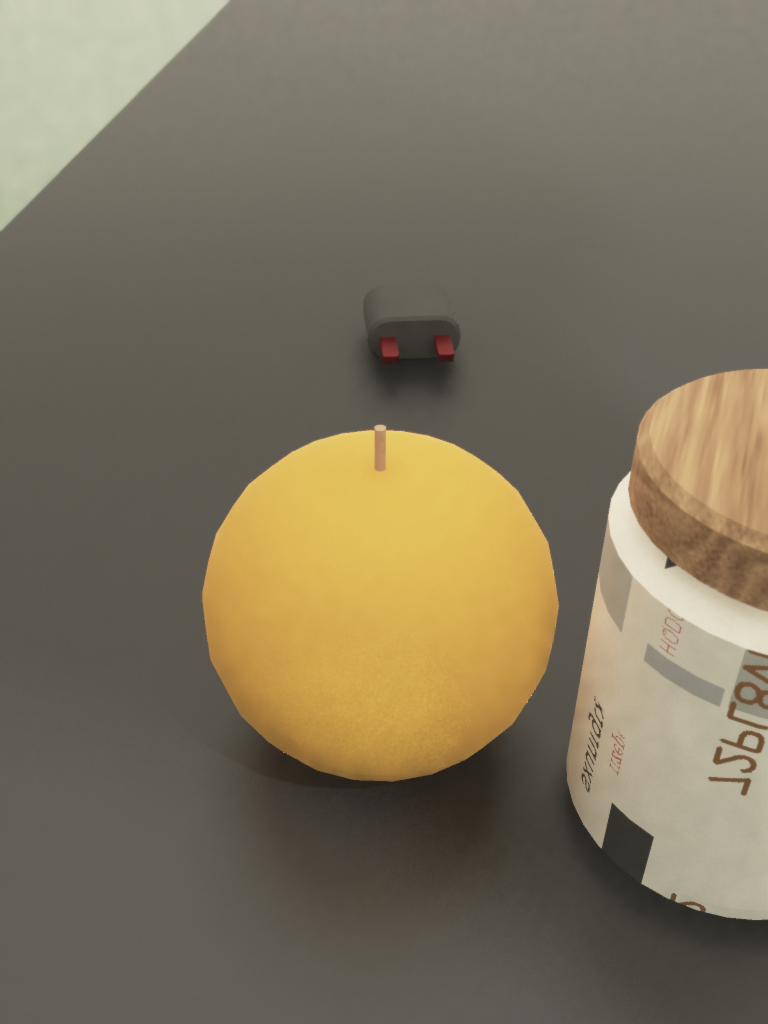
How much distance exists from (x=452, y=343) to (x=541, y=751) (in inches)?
8.07

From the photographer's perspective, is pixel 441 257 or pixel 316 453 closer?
pixel 316 453

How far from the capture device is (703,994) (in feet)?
0.660

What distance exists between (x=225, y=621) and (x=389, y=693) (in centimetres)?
3.9

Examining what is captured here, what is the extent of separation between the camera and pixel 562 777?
244 mm

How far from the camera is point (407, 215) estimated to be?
54.4 centimetres

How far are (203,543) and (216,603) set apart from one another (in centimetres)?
10.3

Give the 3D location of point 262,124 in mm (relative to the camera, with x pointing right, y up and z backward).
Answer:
(-83, 264, -680)

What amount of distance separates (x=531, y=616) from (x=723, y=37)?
33.95 inches

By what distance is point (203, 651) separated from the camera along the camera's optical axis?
27.8 cm

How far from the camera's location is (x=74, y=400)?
1.269ft

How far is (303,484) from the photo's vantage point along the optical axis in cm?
21.4

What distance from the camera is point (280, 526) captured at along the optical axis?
0.208 m

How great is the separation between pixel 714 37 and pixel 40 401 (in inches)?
30.26

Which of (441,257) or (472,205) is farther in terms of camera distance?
(472,205)

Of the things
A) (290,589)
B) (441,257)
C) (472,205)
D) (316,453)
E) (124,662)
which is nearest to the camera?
(290,589)

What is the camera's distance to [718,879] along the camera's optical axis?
0.202 m

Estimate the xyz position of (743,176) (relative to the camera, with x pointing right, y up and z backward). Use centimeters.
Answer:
(21.5, 20.1, -59.6)

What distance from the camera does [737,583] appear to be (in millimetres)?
165

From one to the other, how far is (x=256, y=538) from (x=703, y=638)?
0.302 ft

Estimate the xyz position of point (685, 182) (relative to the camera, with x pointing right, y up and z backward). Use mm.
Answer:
(178, 194, -588)

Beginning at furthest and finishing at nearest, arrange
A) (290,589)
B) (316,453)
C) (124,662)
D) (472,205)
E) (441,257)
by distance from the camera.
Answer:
(472,205)
(441,257)
(124,662)
(316,453)
(290,589)

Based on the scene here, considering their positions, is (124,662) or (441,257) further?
(441,257)
